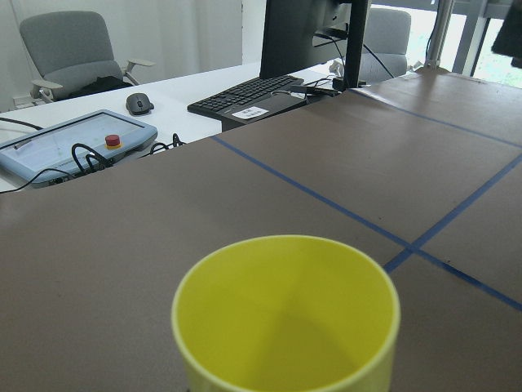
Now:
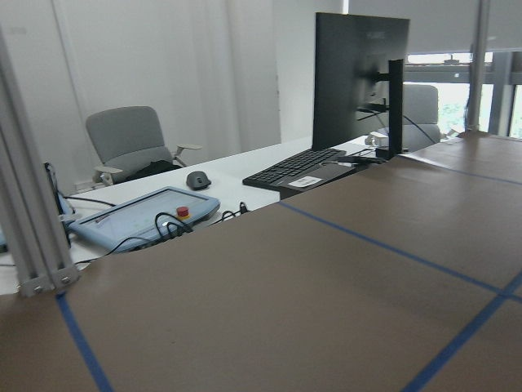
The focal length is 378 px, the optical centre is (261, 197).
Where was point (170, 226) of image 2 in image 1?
[90, 159]
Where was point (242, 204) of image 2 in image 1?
[175, 136]
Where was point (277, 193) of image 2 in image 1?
[220, 124]
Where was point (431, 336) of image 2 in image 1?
hidden
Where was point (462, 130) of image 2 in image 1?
[423, 64]
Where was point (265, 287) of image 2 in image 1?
[176, 233]
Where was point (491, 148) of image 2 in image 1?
[446, 87]
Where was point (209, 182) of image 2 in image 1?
[151, 106]
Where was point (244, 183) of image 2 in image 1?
[188, 109]
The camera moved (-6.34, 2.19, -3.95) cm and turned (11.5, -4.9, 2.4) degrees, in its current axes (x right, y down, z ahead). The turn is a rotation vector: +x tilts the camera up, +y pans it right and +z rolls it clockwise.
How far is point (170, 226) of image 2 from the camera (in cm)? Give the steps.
In image 1: (90, 159)
Lens distortion: small
With the camera's turn undone = (90, 159) rotated by (-11.5, 4.9, -2.4) degrees = (128, 241)
Parallax in x = 128 − 170 = -42 px
Pixels from centre = 128 − 261 = -133 px
Depth = (focal length × move right − pixels from centre × move ahead) / parallax = (378 × (-6.34) − (-133) × (-3.95)) / (-42) = (-2396.52 − 525.35) / (-42) = -2921.87 / (-42) = 69.6 cm
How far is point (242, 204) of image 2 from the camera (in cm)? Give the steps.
In image 1: (175, 136)
Lens distortion: small
With the camera's turn undone = (175, 136) rotated by (-11.5, 4.9, -2.4) degrees = (208, 216)
Parallax in x = 208 − 242 = -34 px
Pixels from centre = 208 − 261 = -53 px
Depth = (focal length × move right − pixels from centre × move ahead) / parallax = (378 × (-6.34) − (-53) × (-3.95)) / (-34) = (-2396.52 − 209.35) / (-34) = -2605.87 / (-34) = 76.6 cm
